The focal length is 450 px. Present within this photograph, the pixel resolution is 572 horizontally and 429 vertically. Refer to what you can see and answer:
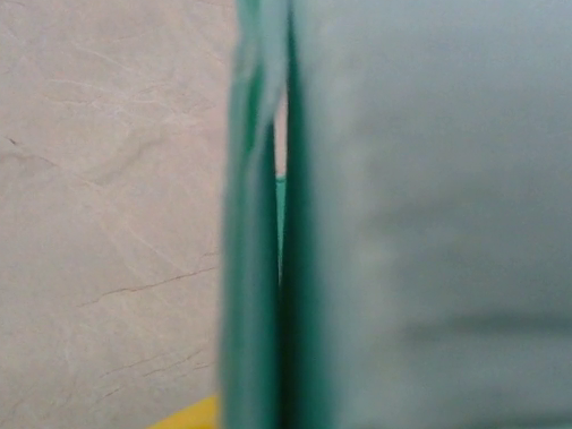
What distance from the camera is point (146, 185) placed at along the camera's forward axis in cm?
18.7

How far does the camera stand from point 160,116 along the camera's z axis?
206 millimetres

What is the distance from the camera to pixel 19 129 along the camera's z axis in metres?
0.16

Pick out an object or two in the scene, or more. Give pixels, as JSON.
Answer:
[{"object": "card", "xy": [472, 189]}]

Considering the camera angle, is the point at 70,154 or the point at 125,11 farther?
the point at 125,11

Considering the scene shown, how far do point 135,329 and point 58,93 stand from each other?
10.0cm

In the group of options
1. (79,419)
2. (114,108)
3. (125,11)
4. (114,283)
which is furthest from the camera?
(125,11)

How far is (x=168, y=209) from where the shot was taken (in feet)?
0.62

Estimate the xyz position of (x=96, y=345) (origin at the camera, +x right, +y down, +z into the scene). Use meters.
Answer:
(-0.065, 0.045, 0.150)

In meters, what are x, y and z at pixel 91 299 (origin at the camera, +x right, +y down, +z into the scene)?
(-0.069, 0.030, 0.155)

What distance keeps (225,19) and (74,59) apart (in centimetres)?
10.1

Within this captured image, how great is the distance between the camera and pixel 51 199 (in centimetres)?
16.1

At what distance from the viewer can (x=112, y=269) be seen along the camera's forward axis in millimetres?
164

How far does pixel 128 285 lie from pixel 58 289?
0.080 ft

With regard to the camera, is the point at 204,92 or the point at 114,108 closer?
the point at 114,108

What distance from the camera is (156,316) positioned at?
0.548 ft

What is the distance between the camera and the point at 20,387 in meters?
0.13

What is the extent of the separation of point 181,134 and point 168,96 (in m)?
0.02
